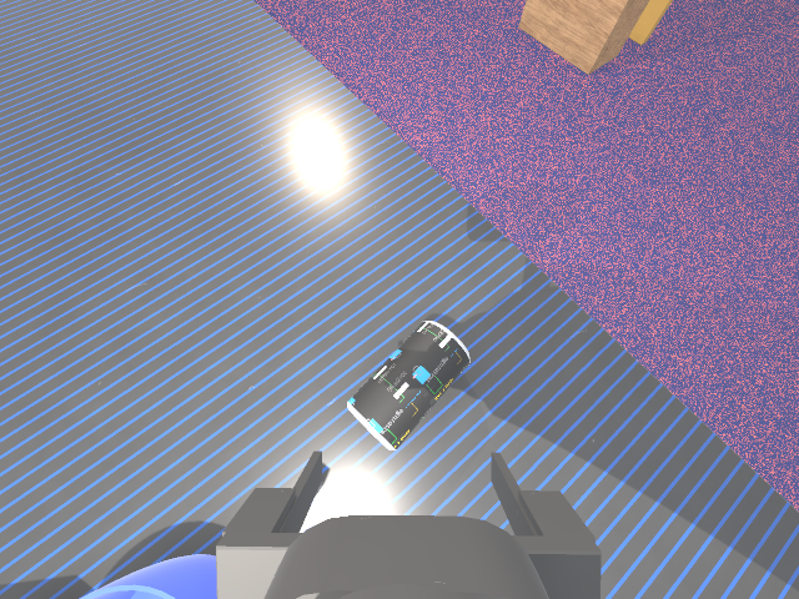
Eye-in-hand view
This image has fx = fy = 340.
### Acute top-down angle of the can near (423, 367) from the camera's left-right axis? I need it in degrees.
47

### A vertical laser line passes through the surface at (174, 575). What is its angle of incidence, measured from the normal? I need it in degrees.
89

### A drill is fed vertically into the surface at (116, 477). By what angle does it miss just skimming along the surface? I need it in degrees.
90

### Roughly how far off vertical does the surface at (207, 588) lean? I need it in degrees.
2

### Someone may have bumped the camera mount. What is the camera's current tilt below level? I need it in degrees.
68

